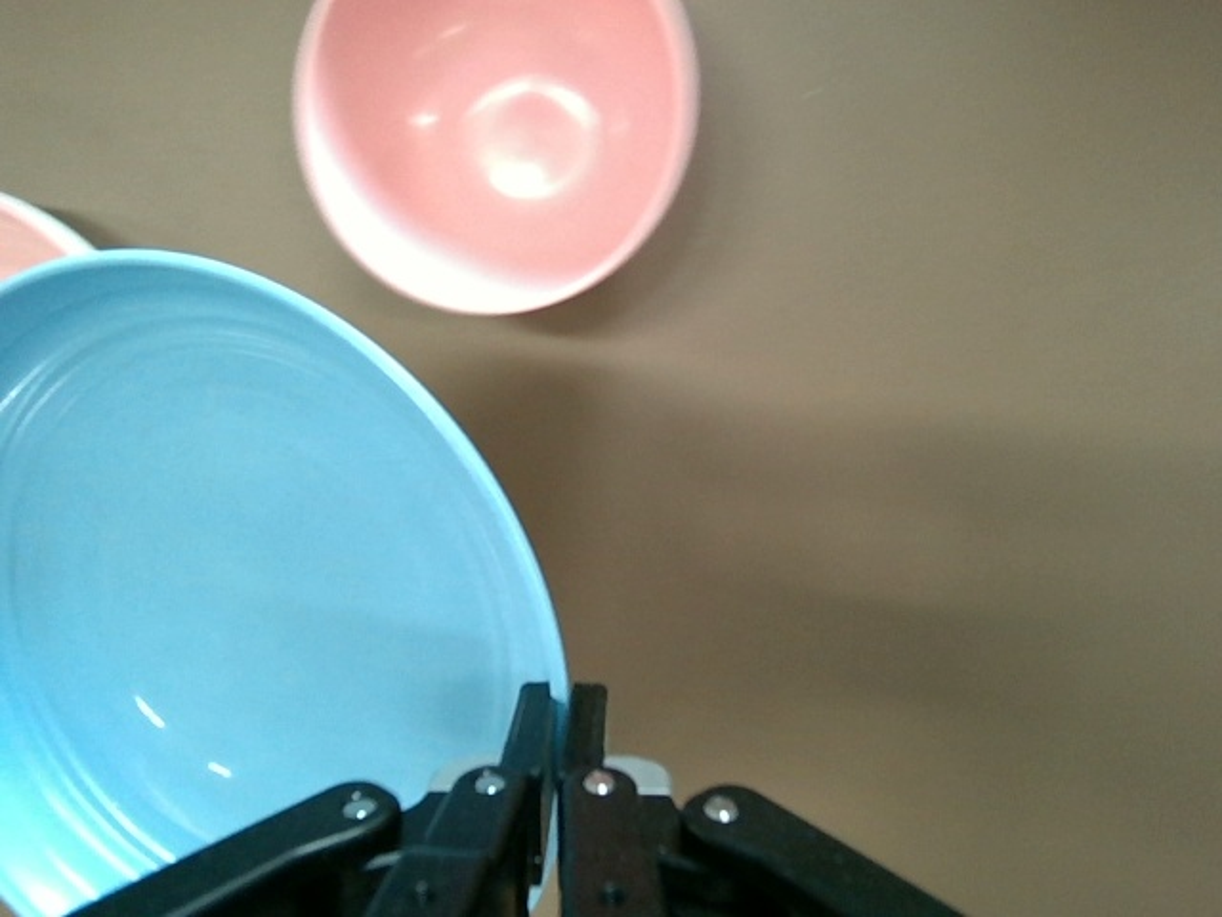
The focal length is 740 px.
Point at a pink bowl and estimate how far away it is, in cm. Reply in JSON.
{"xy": [493, 148], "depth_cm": 29.3}
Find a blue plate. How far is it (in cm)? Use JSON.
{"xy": [273, 597], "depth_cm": 18.4}
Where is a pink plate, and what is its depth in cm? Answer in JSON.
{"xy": [35, 237], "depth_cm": 30.9}
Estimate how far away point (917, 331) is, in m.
0.293
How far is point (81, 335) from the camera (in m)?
0.167
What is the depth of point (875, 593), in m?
0.314
